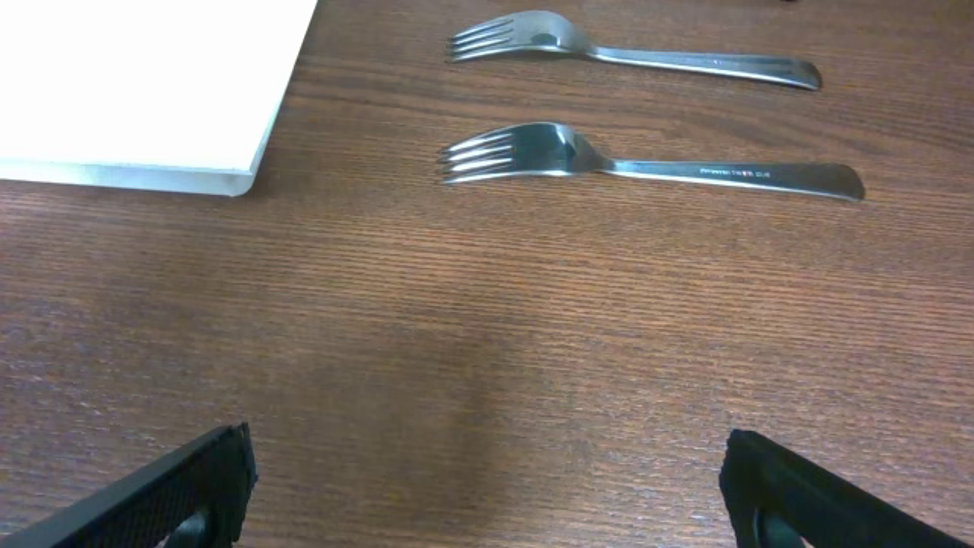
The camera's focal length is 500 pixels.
**Question:** how far left right up down to get on the thin metal utensil at <528, 31>
Answer in m. Number only. Positive means right and down.
**Answer:** [+0.022, -0.079]

**Question:** Up or down in the image to point at the handle at <786, 70>?
**Answer:** up

**Question:** Advance the TCP 0.09 metres along its approach direction: would it remain short of the thin metal utensil at <528, 31>?
**Answer:** yep

**Question:** Should the TCP slide left or right to align with the handle at <786, 70>?
**Answer:** right

